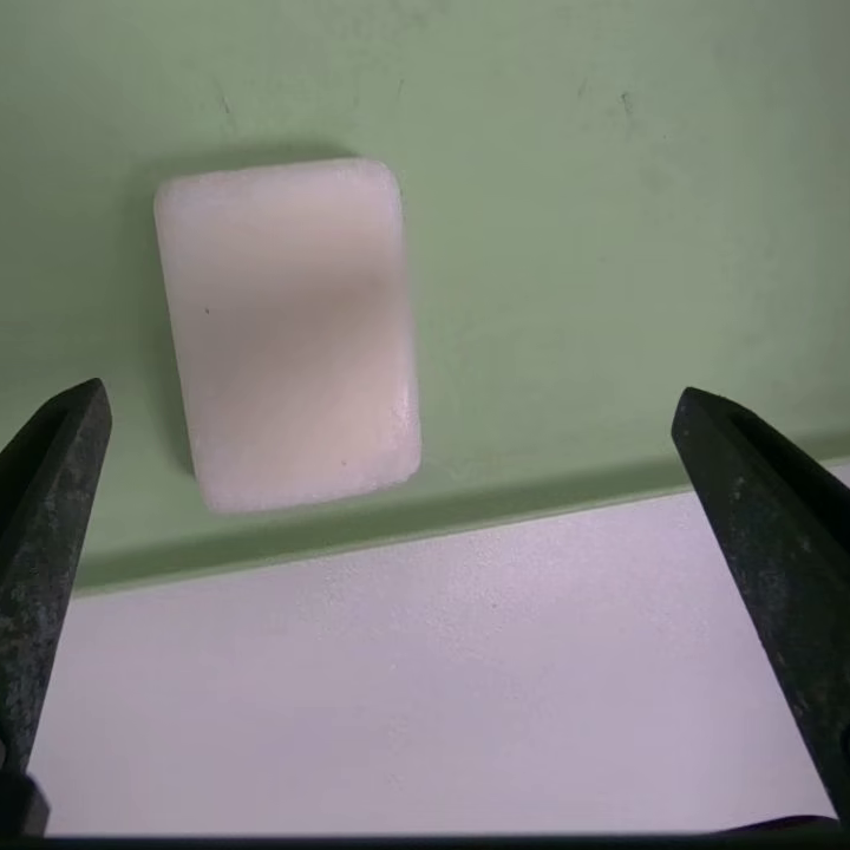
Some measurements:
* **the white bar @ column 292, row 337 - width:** 6 centimetres
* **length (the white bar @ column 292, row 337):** 8 centimetres
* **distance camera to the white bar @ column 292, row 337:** 19 centimetres
